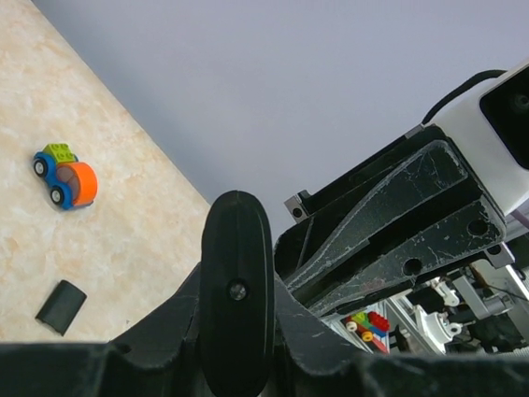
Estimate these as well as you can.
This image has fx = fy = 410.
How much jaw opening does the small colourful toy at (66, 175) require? 0.063 meters
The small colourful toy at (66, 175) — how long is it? 0.103 meters
